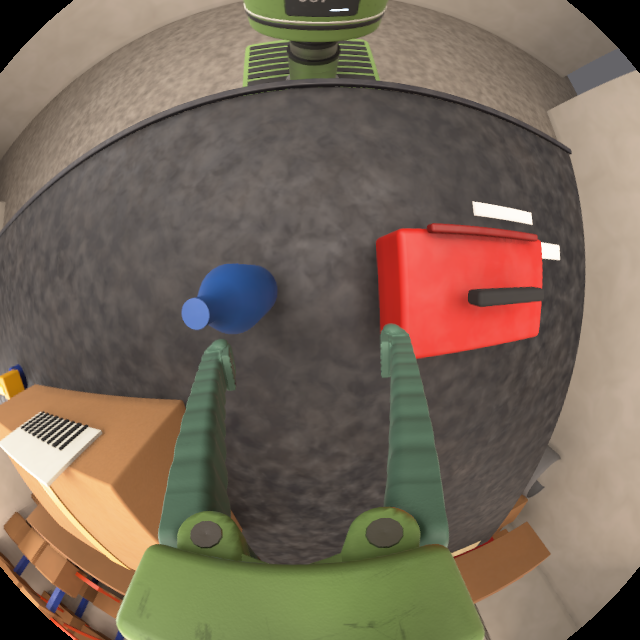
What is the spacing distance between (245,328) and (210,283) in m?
0.074

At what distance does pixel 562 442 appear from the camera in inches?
54.11

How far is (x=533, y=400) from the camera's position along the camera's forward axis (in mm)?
499

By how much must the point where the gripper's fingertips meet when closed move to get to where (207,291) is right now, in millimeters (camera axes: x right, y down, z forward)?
(-99, -59, -8)

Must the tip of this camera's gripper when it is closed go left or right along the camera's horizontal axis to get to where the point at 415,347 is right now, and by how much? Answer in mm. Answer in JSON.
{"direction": "right", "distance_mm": 143}

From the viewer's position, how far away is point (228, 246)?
1.278ft

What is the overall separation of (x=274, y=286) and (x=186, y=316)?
19.8 centimetres

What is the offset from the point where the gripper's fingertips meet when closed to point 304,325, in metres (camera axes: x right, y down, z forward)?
(-0.014, -0.021, 0.192)

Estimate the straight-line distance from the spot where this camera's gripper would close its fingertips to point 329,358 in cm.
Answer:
21.3

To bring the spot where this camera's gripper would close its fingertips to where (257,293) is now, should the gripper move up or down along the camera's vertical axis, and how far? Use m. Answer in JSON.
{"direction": "up", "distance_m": 0.062}

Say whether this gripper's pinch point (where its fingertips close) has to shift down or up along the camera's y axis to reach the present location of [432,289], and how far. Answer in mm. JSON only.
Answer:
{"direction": "up", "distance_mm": 71}

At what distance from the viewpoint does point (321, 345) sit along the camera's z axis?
0.432 m

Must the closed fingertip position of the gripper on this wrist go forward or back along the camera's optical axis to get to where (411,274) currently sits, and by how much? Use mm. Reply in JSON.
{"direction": "forward", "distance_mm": 61}

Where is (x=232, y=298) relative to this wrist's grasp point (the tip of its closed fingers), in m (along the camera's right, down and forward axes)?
(-0.077, -0.052, 0.006)

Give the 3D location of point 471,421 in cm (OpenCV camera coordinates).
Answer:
(38.0, 25.4, 49.1)

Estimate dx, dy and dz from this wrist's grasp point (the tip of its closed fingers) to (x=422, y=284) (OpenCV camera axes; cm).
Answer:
(14.6, -7.7, 6.4)

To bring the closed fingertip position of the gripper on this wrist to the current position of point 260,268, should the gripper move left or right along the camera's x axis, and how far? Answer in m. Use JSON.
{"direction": "left", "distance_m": 0.078}

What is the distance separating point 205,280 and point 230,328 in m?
0.064

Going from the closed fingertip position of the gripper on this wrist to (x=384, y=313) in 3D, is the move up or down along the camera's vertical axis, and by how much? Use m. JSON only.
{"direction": "up", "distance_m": 0.041}

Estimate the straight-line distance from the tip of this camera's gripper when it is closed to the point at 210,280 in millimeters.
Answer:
130
